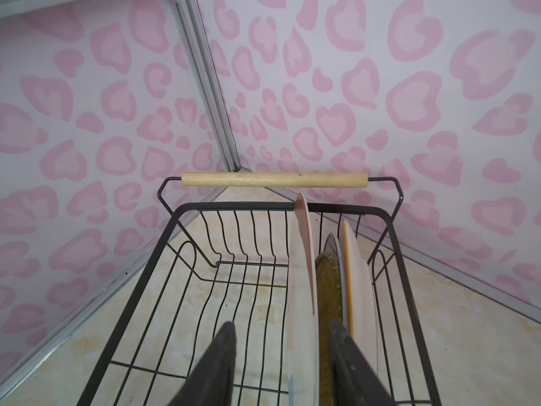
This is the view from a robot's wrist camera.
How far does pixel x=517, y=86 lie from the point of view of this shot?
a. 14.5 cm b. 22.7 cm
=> b. 22.7 cm
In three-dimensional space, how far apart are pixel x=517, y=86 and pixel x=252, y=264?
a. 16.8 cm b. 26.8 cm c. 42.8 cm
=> c. 42.8 cm
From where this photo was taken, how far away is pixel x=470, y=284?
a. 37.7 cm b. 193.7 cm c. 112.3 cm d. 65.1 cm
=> a. 37.7 cm
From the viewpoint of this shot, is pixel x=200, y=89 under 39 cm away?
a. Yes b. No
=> b. No
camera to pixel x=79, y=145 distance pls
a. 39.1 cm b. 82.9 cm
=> a. 39.1 cm
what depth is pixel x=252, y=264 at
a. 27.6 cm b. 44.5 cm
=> b. 44.5 cm
